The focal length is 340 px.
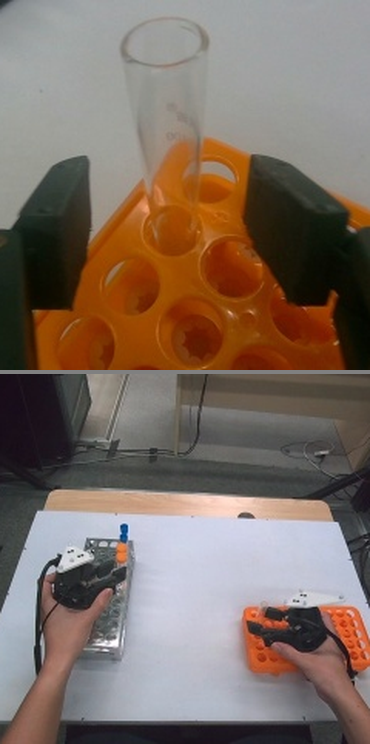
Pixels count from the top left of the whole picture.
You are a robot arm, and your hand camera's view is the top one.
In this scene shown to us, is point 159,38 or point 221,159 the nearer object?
point 159,38

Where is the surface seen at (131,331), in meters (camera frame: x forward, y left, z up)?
(0.096, 0.016, -0.043)

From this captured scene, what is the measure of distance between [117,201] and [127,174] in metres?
0.016

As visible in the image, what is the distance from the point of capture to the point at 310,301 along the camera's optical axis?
0.077m

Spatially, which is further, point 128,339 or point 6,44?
point 6,44

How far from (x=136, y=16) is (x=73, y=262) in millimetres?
228

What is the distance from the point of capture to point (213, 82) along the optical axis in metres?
0.210

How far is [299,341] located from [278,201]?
1.72 inches

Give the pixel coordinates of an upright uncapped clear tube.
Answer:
[168, 114]

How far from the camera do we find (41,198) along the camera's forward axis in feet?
0.245

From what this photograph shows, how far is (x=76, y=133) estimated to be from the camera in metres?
0.198

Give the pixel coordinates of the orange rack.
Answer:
(188, 308)

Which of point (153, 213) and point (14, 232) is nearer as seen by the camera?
point (14, 232)

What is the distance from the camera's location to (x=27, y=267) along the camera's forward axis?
66 mm

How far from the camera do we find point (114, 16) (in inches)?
9.96

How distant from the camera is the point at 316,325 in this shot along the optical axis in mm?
92

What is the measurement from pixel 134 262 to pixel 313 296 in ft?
0.176

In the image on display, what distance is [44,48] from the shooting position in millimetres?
241

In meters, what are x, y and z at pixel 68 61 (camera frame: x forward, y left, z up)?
(0.232, 0.084, 0.089)
